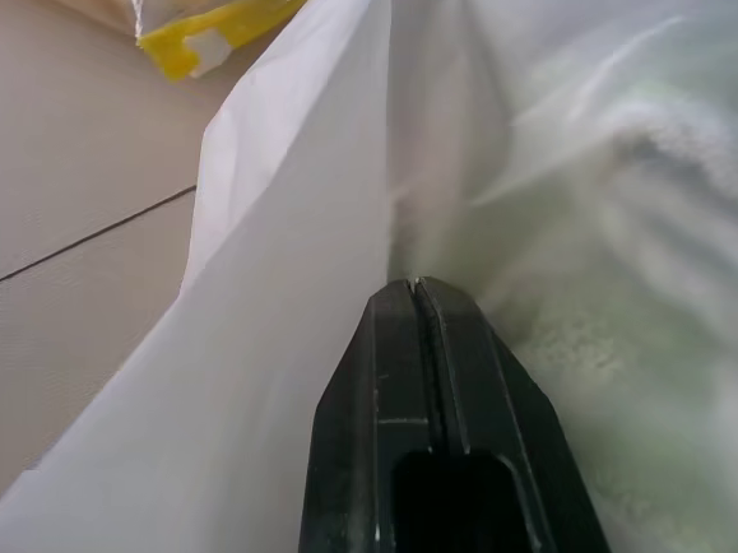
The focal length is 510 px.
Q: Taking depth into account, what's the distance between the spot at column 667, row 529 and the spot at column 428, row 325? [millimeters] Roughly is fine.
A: Approximately 42 mm
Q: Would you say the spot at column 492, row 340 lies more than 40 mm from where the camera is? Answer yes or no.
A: Yes
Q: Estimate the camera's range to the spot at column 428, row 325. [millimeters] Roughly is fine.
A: Approximately 75 mm
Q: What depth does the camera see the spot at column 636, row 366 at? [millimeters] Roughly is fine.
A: Approximately 78 mm
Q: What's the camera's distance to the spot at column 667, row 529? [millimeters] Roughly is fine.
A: Approximately 68 mm
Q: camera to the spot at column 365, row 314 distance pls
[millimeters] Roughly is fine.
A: Approximately 80 mm
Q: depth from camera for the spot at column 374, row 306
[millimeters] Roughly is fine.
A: Approximately 80 mm
